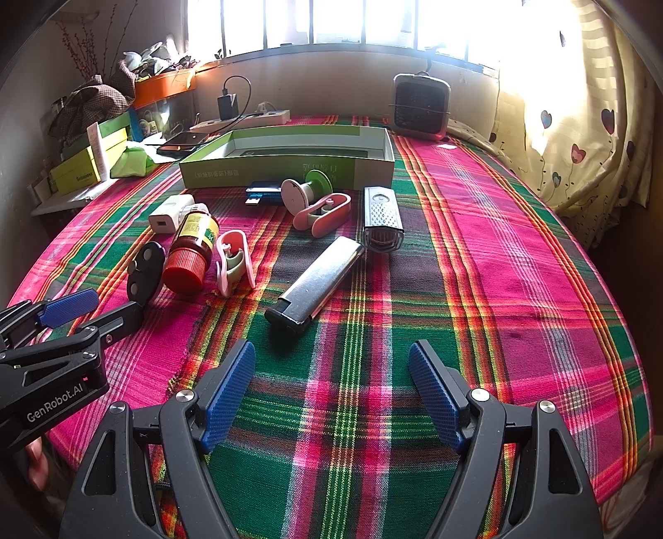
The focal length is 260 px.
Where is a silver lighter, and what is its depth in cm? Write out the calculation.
Position in the image: (315, 282)
Endpoints: (304, 272), (330, 297)
Span in pixels = sqrt((330 - 304)^2 + (297 - 272)^2) = 36 px
Physical span: about 2.1 cm
Depth = focal length * physical span / span in pixels = 260 * 2.1 / 36 = 15.2 cm
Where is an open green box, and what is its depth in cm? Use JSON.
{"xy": [290, 166], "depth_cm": 23.1}
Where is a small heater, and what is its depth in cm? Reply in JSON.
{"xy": [421, 106], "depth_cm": 37.7}
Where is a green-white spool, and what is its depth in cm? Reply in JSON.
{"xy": [307, 189], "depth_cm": 19.8}
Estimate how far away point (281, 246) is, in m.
0.179
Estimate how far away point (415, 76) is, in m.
0.347
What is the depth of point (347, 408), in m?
0.102
